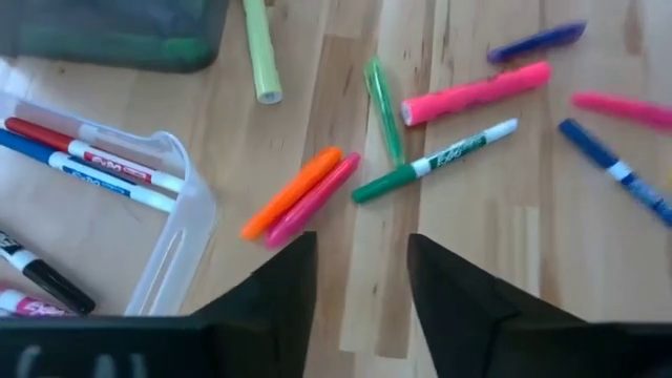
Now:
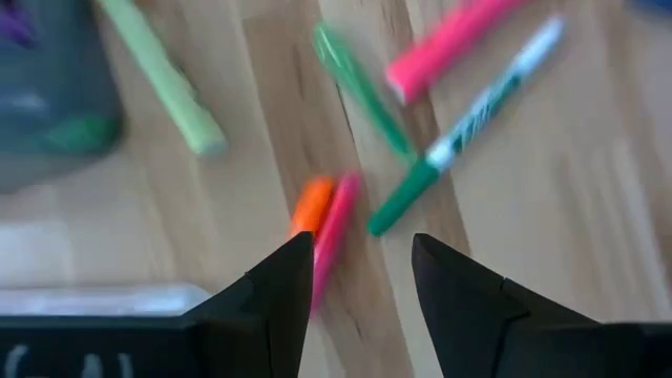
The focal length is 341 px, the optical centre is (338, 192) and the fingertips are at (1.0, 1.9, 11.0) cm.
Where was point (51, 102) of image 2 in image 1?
[177, 22]
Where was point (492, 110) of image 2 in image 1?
[463, 152]
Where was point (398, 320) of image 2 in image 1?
[348, 269]
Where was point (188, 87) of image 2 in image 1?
[272, 55]
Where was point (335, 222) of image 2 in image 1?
[331, 182]
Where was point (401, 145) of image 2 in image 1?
[396, 150]
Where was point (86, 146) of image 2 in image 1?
[184, 59]
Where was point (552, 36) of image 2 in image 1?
[510, 127]
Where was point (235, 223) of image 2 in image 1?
[259, 155]
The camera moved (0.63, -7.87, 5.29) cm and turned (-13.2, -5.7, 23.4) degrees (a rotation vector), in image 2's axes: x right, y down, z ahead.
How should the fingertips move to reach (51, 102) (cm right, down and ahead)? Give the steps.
Same point in image 1: (177, 22)
Lens distortion: small
Without the rotation = (177, 22) rotated by (13.2, 5.7, -23.4) degrees = (125, 8)
Shift in y = 8 − 102 = -94 px
Pixels from centre = 8 − 192 = -184 px
Depth = (focal length × move down − pixels from centre × move ahead) / shift = (341 × (-7.87) − (-184) × 5.29) / (-94) = (-2683.67 − (-973.36)) / (-94) = -1710.31 / (-94) = 18.2 cm
Right of the camera ≈ -15.5 cm
Down from the camera ≈ -4.9 cm
From the fingertips = (right, down, depth) − fingertips = (-15.5, -4.9, 18.2) − (1.0, 1.9, 11.0) = (-16.5, -6.8, 7.2) cm
If I closed now, would that point be between the fingertips? no
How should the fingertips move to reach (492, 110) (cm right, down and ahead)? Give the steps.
Same point in image 1: (463, 152)
Lens distortion: small
Without the rotation = (463, 152) rotated by (13.2, 5.7, -23.4) degrees = (467, 6)
Shift in y = 6 − 110 = -104 px
Pixels from centre = 6 − 192 = -186 px
Depth = (focal length × move down − pixels from centre × move ahead) / shift = (341 × (-7.87) − (-186) × 5.29) / (-104) = (-2683.67 − (-983.94)) / (-104) = -1699.73 / (-104) = 16.3 cm
Right of the camera = (x − centre x) × depth / focal length = (492 − 338) × 16.3 / 341 = 7.4 cm
Down from the camera = (y − centre y) × depth / focal length = (110 − 192) × 16.3 / 341 = -3.9 cm
From the fingertips = (right, down, depth) − fingertips = (7.4, -3.9, 16.3) − (1.0, 1.9, 11.0) = (6.4, -5.8, 5.3) cm
If I closed now, would that point be between the fingertips? no
